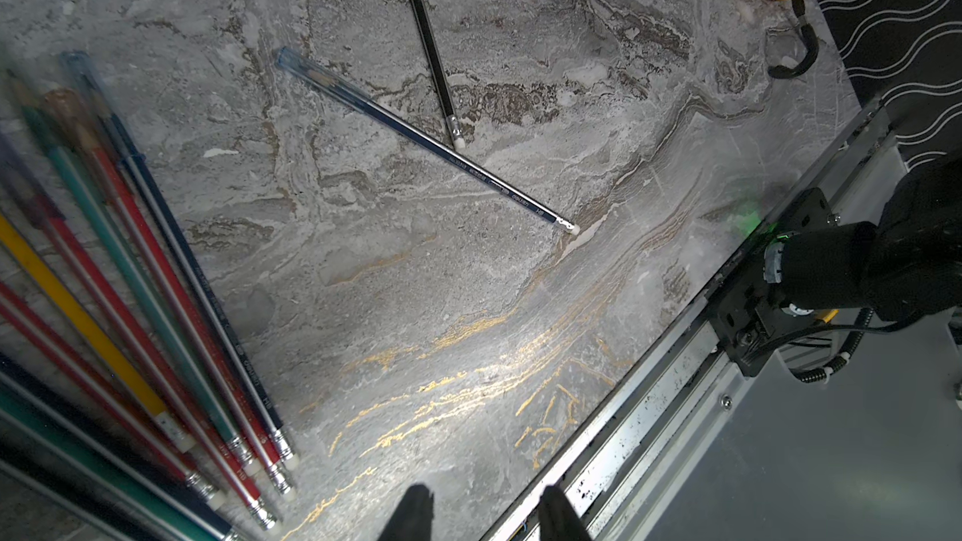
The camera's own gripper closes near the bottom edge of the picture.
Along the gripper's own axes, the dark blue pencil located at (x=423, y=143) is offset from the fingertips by 3.8 cm left, 6.1 cm up and 17.9 cm forward.
